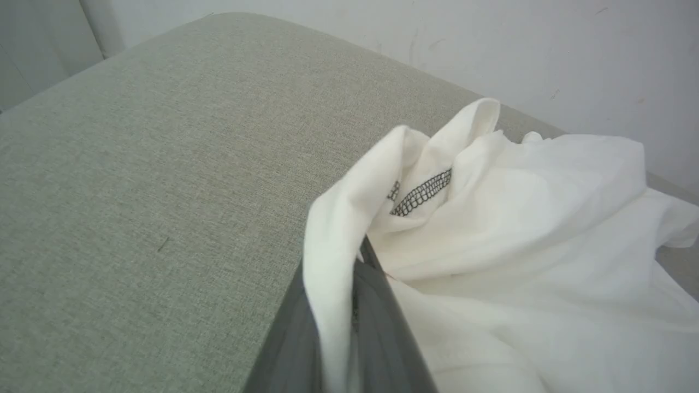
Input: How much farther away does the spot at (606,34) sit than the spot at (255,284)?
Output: The spot at (606,34) is 24.8 cm farther back.
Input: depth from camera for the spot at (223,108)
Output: 21.5 cm.
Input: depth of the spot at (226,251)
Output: The camera is 14.5 cm from the spot at (226,251).
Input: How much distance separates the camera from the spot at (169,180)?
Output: I'd say 16.5 cm.
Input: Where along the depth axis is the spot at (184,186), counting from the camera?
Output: Roughly 16.4 cm.
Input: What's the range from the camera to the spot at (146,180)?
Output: The spot at (146,180) sits about 16.3 cm away.
